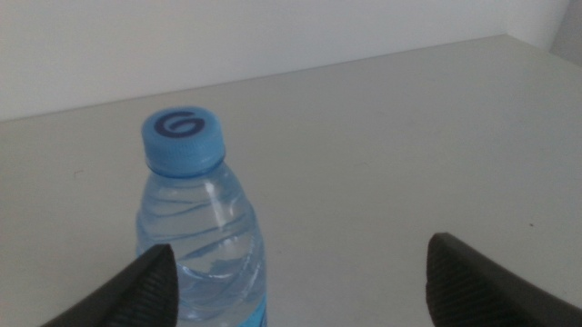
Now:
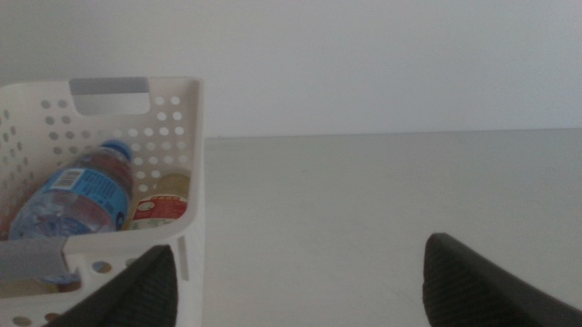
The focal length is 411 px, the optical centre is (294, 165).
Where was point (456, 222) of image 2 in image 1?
[272, 216]
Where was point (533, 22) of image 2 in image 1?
out of view
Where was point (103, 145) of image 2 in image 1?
out of view
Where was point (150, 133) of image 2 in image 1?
out of view
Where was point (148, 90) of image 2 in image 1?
out of view
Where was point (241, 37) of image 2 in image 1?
out of view
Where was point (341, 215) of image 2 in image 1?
[120, 239]
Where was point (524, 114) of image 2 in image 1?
[346, 48]
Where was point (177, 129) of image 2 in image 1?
out of view
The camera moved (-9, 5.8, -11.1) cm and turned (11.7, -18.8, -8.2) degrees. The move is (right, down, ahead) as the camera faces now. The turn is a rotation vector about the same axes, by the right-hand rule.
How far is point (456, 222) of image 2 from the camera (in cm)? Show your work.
Match in image 1: (272, 216)
Lens distortion: small
Without the rotation = (272, 216) rotated by (-11.7, 18.8, 8.2) degrees = (398, 315)
Parallax in y = 315 − 222 = 93 px
Pixels from centre = 315 − 165 = 150 px
Depth = (focal length × move down − pixels from centre × move ahead) ÷ parallax = (411 × 5.8 − 150 × (-11.1)) ÷ 93 = (2383.8 − (-1665)) ÷ 93 = 4048.8 ÷ 93 = 43.5 cm
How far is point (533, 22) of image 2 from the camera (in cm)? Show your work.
Match in image 1: out of view, so can't triangulate
Estimated depth ≈ 59.7 cm
